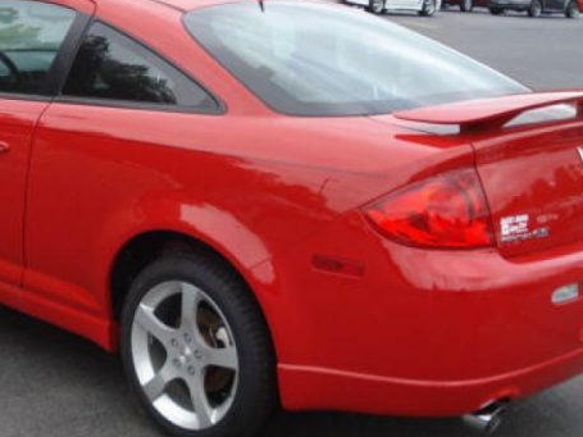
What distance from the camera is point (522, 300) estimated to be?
3.16 meters

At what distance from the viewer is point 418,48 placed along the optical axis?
14.5 ft

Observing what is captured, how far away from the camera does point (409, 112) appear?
3479 mm

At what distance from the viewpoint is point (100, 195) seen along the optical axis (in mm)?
3724

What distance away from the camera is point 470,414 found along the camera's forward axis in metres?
3.30

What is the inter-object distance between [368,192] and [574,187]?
2.47 ft

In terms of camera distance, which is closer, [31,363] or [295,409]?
[295,409]

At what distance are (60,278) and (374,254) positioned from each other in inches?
55.2

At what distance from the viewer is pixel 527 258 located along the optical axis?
127 inches

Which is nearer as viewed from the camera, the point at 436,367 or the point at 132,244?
the point at 436,367

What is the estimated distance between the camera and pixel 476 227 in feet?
10.3

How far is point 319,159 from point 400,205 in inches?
12.1

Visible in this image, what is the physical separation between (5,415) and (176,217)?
100cm

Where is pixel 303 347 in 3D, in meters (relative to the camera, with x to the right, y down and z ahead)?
(0.03, 0.40, 3.26)

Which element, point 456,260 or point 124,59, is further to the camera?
point 124,59

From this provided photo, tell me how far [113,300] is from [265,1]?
1.41 meters

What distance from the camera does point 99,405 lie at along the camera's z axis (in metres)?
3.89

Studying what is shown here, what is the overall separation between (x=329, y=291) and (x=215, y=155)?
0.62m

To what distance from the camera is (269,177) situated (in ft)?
10.8

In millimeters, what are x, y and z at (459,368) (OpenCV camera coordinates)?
(486, 436, 3111)

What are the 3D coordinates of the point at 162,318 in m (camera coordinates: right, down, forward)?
(-0.46, 0.35, 3.68)
